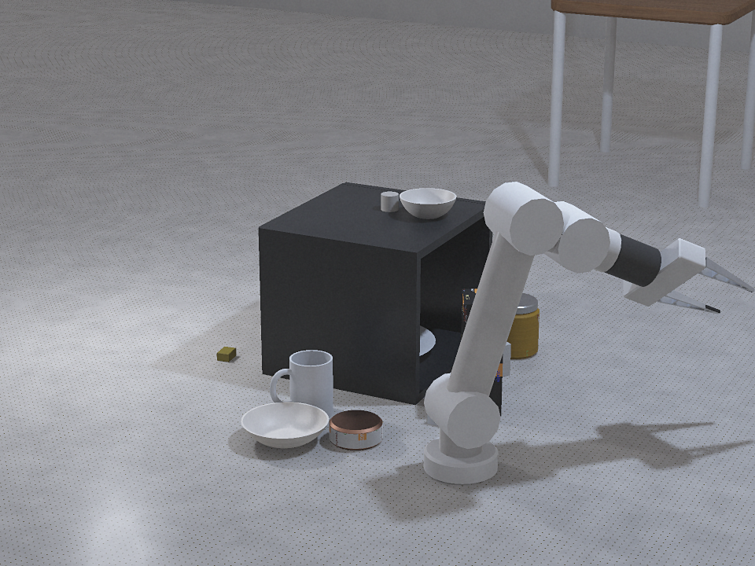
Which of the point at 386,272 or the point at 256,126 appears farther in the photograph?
the point at 256,126

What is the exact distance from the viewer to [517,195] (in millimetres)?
2253

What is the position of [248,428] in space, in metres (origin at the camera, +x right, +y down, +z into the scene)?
(-0.203, 0.231, 2.472)

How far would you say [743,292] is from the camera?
3.135 meters

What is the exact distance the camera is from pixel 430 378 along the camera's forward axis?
2.678 meters

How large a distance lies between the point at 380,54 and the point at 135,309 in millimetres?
2583

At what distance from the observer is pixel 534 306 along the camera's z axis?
9.114ft

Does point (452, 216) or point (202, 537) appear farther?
point (452, 216)

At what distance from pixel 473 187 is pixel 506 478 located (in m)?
1.591

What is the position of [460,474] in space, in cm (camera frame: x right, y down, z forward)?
(12.3, 28.4, 232.1)

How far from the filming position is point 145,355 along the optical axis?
110.80 inches

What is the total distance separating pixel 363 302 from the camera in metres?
2.593

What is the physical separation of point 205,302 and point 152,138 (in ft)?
4.391

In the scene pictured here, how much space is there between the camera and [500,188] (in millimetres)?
2295

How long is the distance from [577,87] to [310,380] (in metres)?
2.636

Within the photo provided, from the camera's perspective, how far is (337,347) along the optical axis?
2645 millimetres

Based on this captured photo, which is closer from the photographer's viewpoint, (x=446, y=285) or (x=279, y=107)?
(x=446, y=285)
